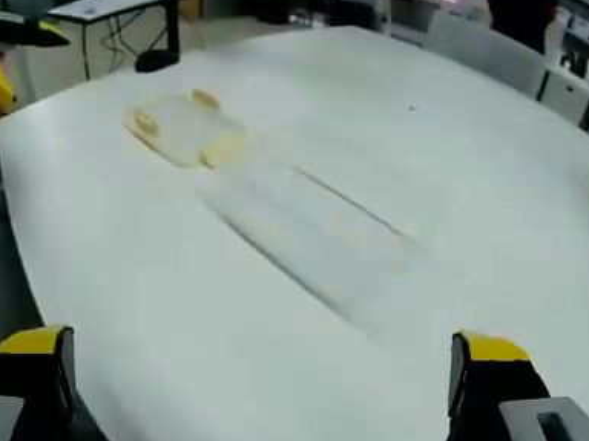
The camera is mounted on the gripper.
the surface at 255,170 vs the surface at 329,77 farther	The surface at 329,77.
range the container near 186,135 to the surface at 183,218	14.7 cm.
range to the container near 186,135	38.0 cm.
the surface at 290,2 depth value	385.2 cm.
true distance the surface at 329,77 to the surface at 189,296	50.8 cm.
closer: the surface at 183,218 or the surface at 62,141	The surface at 183,218.
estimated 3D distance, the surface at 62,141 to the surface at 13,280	22.8 cm.
